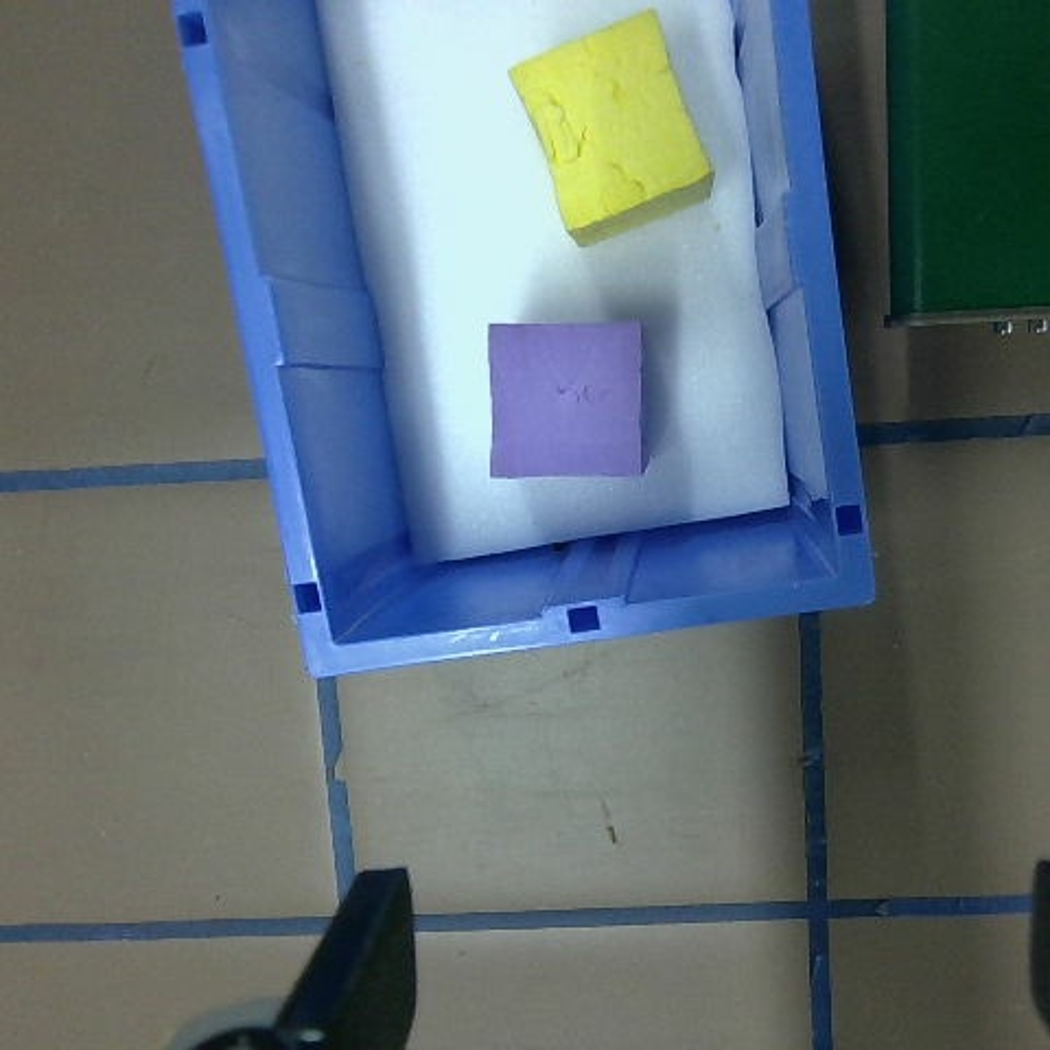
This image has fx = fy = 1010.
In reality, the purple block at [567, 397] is 5.8 centimeters wide.
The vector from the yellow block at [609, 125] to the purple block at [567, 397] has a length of 10.2 centimeters.
